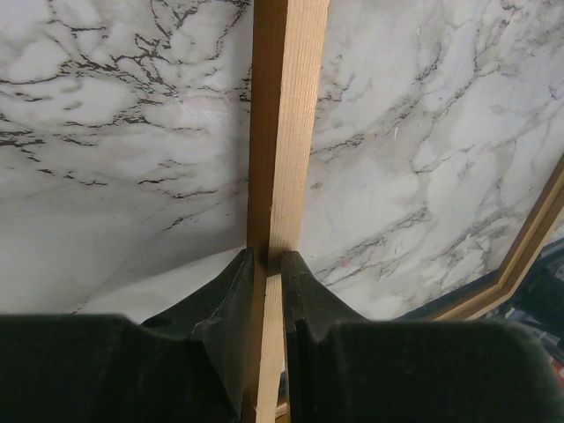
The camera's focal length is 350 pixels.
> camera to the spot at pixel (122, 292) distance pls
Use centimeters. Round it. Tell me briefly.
Relative to the camera, the spot at pixel (122, 292) sits at a depth of 14 centimeters.
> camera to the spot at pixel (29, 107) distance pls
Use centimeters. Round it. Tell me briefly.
Relative to the camera, the spot at pixel (29, 107) sits at a depth of 9 centimeters.
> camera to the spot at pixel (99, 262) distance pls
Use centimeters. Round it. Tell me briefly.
Relative to the camera, the spot at pixel (99, 262) sits at a depth of 13 centimeters.
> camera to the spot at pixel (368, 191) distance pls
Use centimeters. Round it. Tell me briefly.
Relative to the camera, the spot at pixel (368, 191) sits at a depth of 19 centimeters.
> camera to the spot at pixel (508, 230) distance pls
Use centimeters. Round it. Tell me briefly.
Relative to the camera, the spot at pixel (508, 230) sits at a depth of 34 centimeters.
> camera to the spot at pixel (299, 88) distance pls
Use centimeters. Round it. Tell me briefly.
Relative to the camera, the spot at pixel (299, 88) sits at a depth of 11 centimeters.
